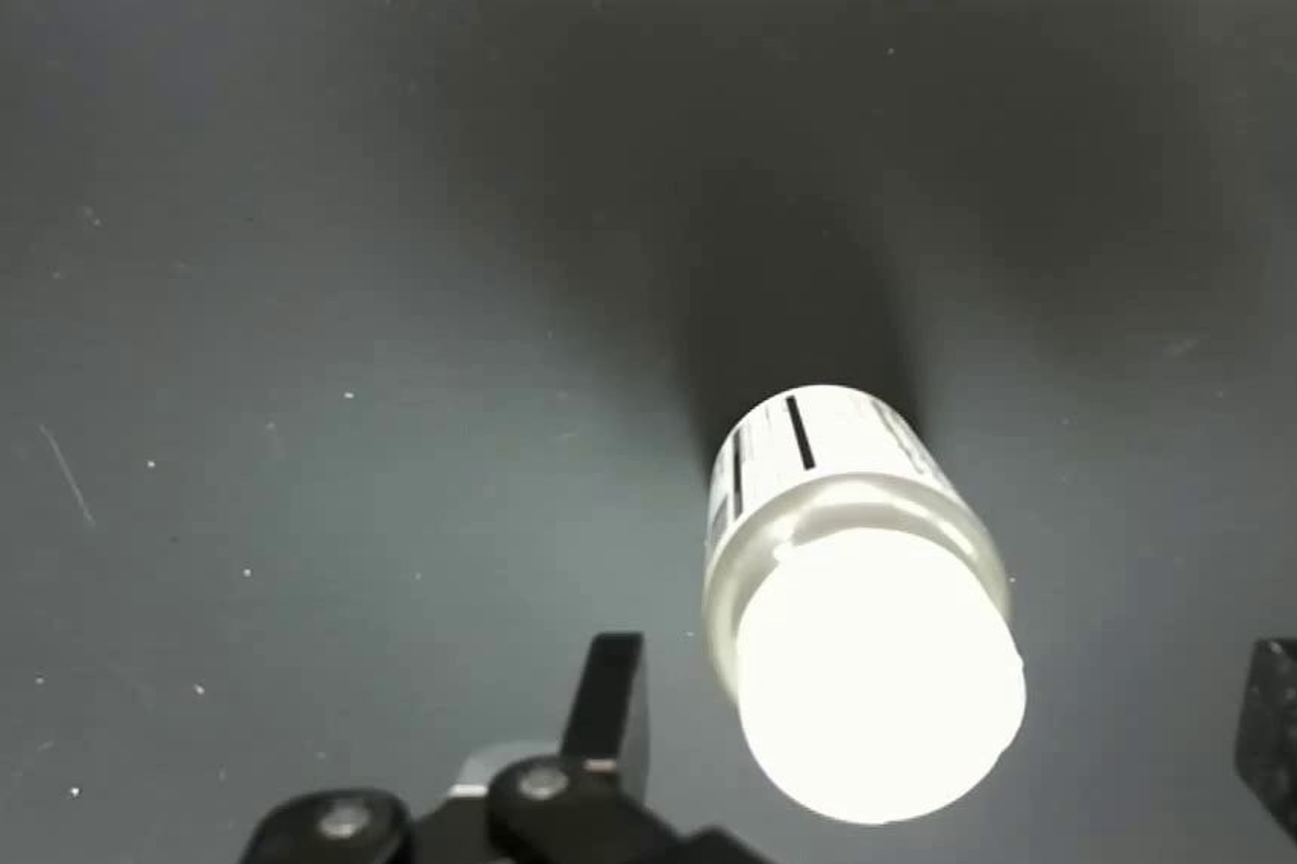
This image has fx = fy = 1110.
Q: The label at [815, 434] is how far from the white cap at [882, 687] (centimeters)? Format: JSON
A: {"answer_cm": 6.5}
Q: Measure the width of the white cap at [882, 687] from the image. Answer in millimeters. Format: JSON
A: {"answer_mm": 40}
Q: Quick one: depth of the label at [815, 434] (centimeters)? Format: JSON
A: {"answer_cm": 20.9}
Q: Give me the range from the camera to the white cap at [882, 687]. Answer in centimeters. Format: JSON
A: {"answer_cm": 15.9}
